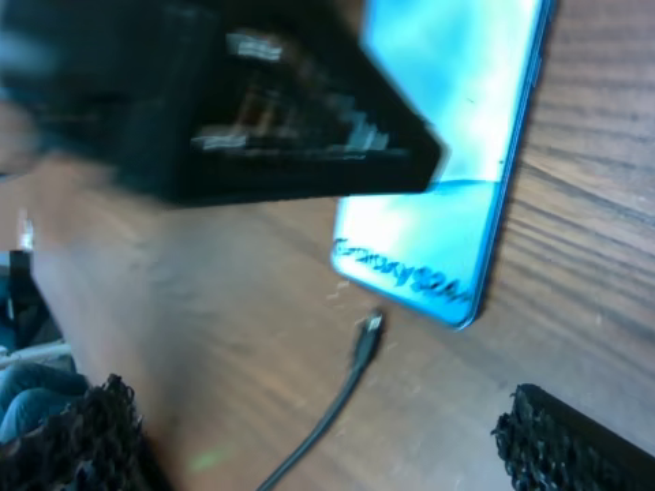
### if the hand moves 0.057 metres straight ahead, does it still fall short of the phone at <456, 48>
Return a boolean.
True

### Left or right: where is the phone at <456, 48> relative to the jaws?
right

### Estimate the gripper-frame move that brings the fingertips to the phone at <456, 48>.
Right 0.045 metres, up 0.069 metres, forward 0.103 metres

